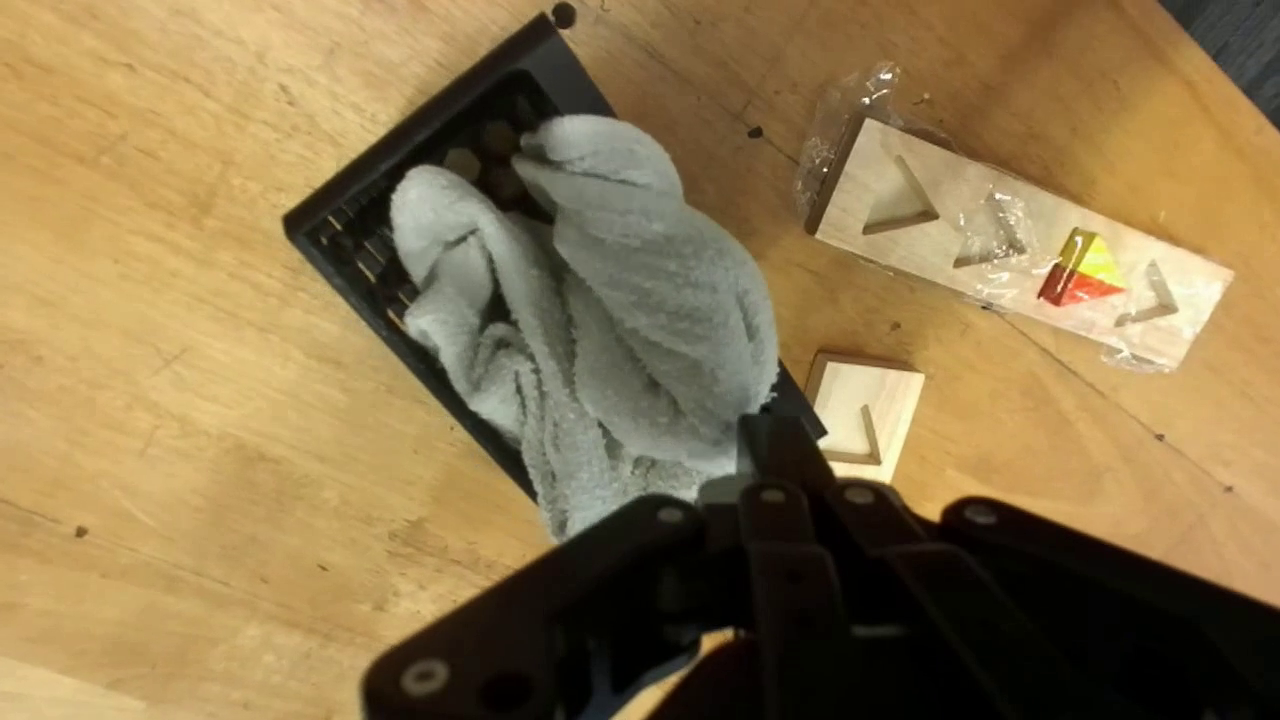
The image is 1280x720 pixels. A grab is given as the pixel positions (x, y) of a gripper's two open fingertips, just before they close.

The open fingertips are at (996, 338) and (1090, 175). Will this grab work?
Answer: Yes

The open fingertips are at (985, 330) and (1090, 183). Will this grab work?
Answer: Yes

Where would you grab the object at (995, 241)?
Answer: [[972, 325], [1064, 169]]

